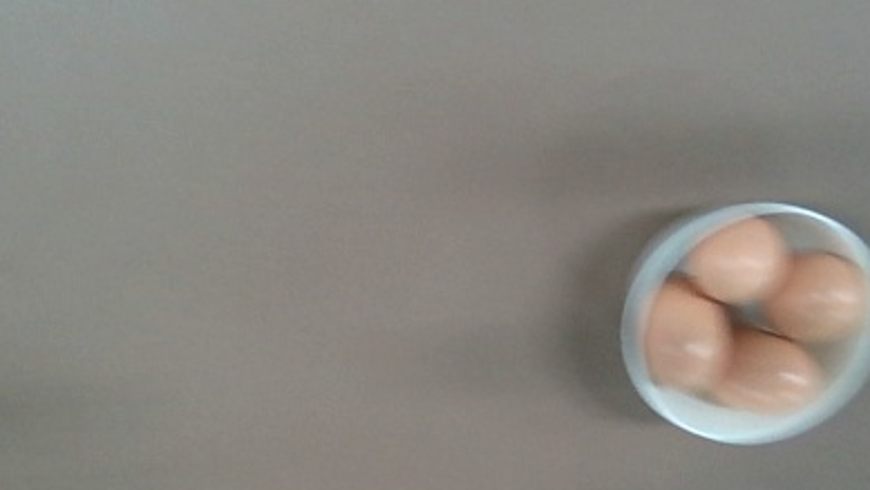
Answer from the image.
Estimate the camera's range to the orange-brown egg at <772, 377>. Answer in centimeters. 41.1 cm
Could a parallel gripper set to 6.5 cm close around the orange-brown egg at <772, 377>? Yes
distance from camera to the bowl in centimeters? 41.9 cm
